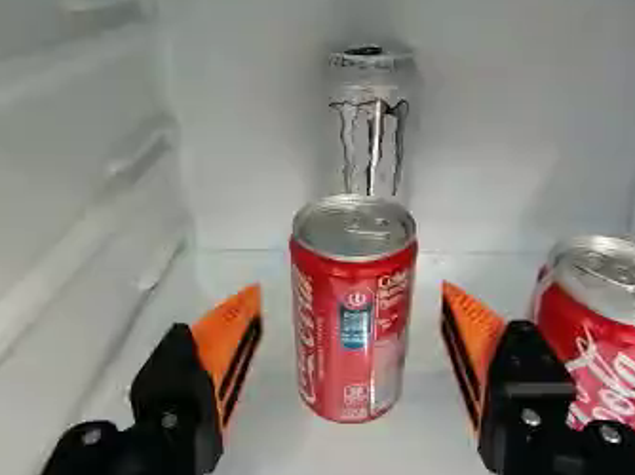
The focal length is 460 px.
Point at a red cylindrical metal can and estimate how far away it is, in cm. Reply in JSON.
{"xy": [352, 242], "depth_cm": 18.8}
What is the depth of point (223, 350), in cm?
14.9
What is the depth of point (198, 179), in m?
0.358
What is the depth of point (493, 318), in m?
0.164
